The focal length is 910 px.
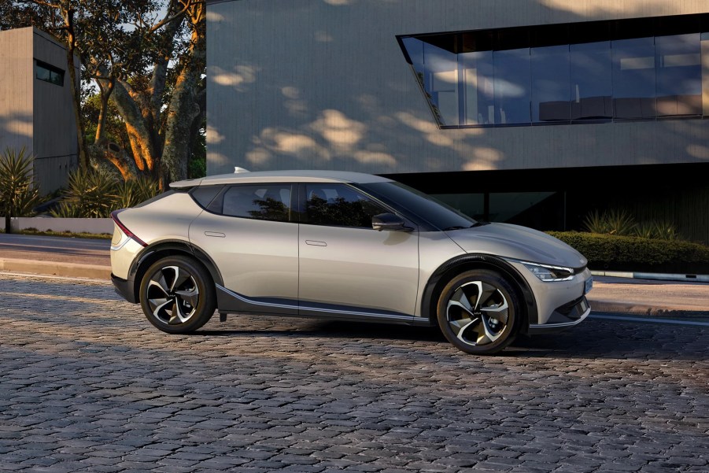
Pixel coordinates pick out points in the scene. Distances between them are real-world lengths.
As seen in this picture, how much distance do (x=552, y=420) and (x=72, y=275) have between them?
1057cm

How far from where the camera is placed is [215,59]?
28344 mm

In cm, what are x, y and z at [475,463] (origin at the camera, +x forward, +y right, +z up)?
(497, 66, -124)

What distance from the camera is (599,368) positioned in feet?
25.4

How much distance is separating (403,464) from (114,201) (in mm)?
20517

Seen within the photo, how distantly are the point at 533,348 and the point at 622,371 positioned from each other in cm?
109

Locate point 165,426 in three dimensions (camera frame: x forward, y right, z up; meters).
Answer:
(5.67, -1.18, -1.18)

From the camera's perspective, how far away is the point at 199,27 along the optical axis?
3928 cm

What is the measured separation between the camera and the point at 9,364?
7.48 metres

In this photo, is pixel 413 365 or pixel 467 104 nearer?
pixel 413 365

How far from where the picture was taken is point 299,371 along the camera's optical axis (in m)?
7.40

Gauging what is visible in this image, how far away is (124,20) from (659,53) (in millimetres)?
22232

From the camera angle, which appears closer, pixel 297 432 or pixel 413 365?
pixel 297 432

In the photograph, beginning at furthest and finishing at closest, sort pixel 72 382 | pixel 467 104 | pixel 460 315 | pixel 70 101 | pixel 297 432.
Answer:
1. pixel 70 101
2. pixel 467 104
3. pixel 460 315
4. pixel 72 382
5. pixel 297 432

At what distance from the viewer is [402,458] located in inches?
199

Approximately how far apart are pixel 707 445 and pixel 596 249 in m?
16.2

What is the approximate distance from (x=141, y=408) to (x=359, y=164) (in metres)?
21.0

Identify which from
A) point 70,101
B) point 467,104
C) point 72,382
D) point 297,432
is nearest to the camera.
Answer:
point 297,432

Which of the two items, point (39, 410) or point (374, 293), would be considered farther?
point (374, 293)

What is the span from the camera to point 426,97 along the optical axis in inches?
1027

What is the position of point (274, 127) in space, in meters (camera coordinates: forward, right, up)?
(27.55, -2.43, 3.29)

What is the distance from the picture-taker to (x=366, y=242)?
8.43 m

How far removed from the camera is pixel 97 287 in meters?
13.1
